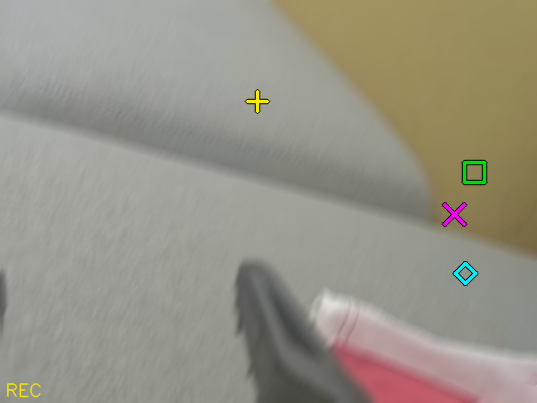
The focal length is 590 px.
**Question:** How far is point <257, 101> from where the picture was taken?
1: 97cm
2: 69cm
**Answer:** 2

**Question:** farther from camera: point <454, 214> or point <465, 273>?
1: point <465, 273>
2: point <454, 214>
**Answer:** 2

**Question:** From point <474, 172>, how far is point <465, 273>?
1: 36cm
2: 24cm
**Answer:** 1

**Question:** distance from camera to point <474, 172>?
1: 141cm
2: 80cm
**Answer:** 2

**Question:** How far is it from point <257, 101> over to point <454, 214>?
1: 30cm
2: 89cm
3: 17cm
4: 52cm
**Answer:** 1

